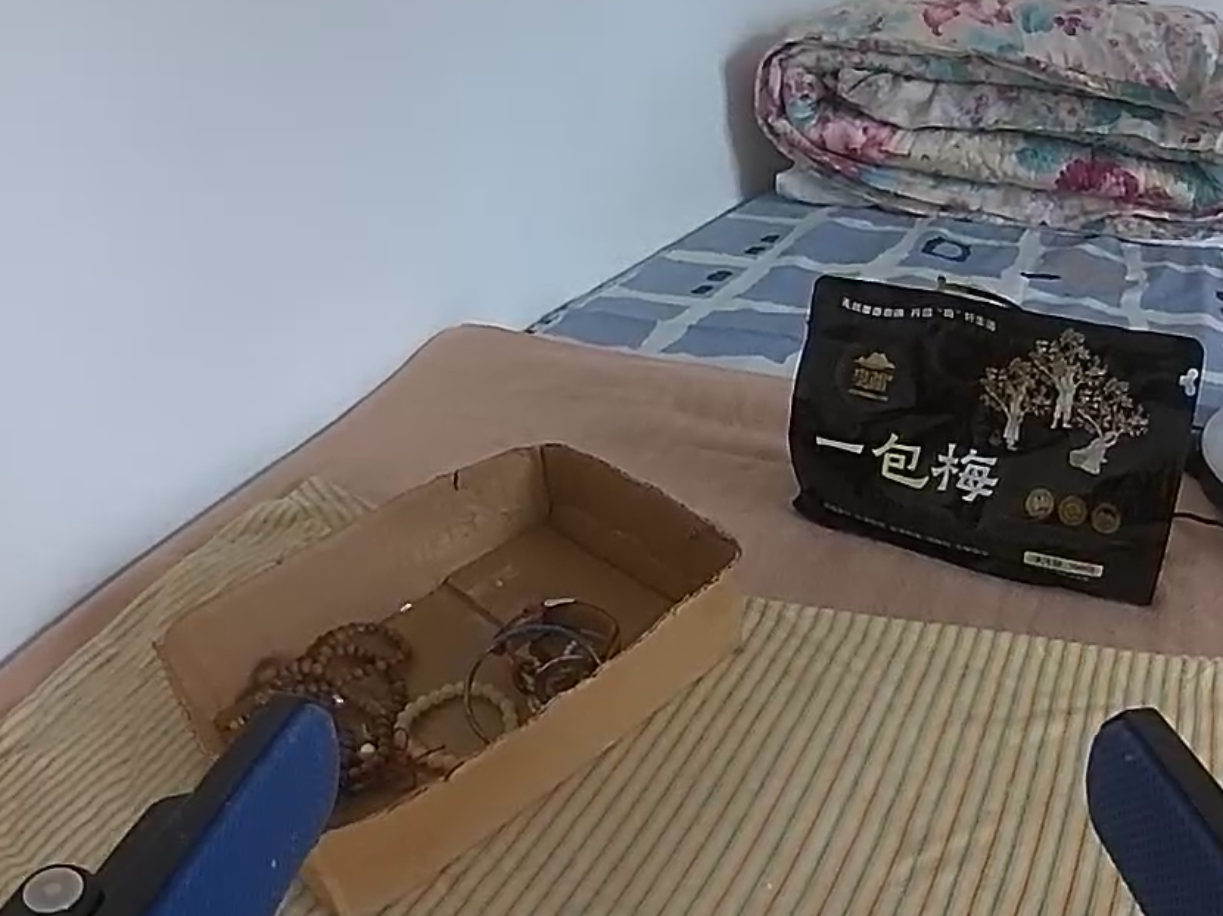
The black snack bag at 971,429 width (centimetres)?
Looks like 15.1 centimetres.
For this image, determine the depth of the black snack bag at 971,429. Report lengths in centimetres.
The black snack bag at 971,429 sits about 50.5 centimetres away.
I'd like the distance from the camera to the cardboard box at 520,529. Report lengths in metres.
Looks like 0.542 metres.
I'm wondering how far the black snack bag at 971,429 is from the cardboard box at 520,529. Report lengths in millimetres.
They're about 274 millimetres apart.
